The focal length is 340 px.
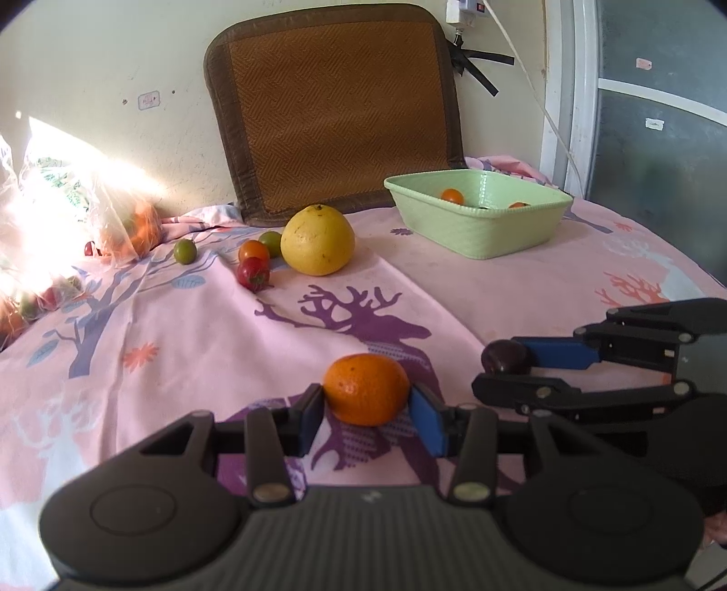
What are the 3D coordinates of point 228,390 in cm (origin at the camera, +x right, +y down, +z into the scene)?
(-8.3, 4.5, 18.1)

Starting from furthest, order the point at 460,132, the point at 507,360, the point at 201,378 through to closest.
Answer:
1. the point at 460,132
2. the point at 201,378
3. the point at 507,360

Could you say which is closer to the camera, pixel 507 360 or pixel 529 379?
pixel 529 379

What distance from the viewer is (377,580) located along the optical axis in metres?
0.038

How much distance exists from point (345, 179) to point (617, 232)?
0.418 metres

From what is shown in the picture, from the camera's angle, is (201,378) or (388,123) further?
(388,123)

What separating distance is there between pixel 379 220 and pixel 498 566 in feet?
1.293

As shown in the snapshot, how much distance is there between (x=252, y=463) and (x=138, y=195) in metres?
0.508

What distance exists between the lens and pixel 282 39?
1.147 feet

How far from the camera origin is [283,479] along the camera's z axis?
0.207 feet

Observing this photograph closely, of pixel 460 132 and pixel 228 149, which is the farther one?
pixel 460 132

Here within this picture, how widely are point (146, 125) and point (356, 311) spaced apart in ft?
1.399

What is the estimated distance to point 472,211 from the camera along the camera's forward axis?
259mm

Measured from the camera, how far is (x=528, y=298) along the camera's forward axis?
0.251 metres

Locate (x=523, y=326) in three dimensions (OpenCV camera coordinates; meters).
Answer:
(0.107, 0.010, 0.222)

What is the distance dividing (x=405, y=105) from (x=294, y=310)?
40.9 centimetres

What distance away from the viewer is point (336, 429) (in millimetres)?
161

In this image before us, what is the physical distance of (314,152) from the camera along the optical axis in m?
0.464

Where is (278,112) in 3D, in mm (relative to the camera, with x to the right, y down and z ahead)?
(-134, -289, 414)

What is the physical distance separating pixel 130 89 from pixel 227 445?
1.692 ft

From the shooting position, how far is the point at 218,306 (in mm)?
253

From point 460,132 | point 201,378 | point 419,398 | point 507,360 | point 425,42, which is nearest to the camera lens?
point 419,398

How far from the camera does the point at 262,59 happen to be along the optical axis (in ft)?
1.171
